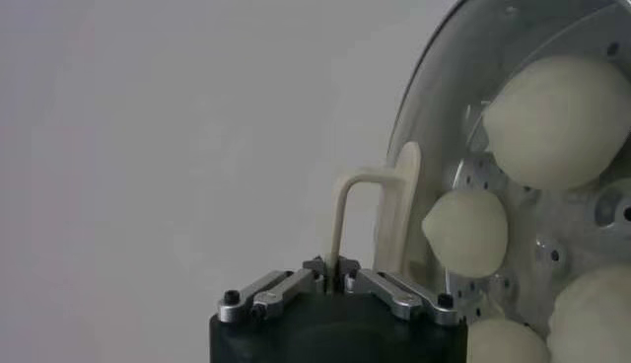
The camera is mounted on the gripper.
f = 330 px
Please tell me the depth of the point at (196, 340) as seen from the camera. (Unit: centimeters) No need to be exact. about 56 cm
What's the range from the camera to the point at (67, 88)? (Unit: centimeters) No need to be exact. about 46 cm
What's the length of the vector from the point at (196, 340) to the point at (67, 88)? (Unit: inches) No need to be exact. about 18 in
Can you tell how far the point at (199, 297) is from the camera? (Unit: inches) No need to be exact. about 21 in
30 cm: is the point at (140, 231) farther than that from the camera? yes
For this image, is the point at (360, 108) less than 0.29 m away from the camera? no
